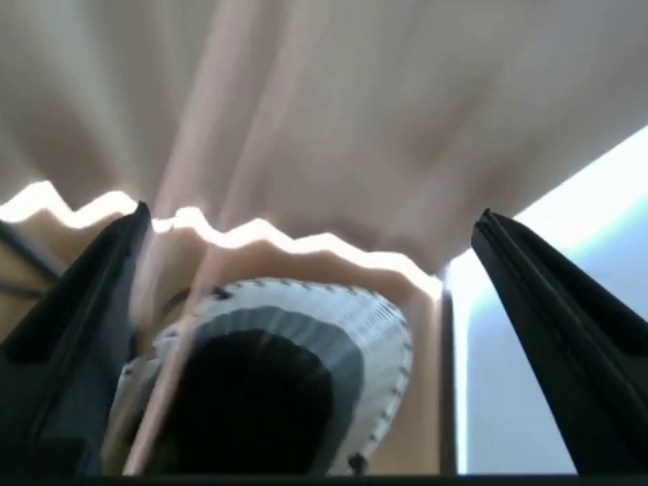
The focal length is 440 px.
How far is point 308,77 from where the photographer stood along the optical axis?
23.72 inches

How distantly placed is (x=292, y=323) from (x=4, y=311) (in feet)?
2.217

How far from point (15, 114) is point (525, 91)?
31.48 inches

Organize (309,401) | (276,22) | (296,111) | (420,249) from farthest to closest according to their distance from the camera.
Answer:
(420,249) → (309,401) → (296,111) → (276,22)

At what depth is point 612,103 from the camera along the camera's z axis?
618 millimetres

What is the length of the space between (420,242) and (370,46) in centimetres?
57.7

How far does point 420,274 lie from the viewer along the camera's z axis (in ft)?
3.723

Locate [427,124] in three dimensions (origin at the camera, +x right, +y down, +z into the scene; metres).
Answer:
(0.157, -0.180, 0.683)

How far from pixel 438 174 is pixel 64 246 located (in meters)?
0.865

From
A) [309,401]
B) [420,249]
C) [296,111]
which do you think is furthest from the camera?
[420,249]

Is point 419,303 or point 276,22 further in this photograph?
point 419,303

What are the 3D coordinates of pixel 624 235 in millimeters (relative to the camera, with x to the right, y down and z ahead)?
(444, -11, 681)

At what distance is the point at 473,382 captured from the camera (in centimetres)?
97.4

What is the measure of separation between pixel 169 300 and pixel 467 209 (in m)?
0.688

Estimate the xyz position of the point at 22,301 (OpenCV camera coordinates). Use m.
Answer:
(-0.694, 0.136, 0.943)

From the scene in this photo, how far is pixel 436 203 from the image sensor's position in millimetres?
903

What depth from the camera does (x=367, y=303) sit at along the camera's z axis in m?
0.682

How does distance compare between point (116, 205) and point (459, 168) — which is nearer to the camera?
point (459, 168)

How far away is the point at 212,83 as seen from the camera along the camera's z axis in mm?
616

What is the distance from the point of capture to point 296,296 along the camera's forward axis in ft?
2.153

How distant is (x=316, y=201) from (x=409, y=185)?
0.196m

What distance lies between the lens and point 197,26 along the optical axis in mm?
524

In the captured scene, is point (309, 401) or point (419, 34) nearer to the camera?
point (419, 34)
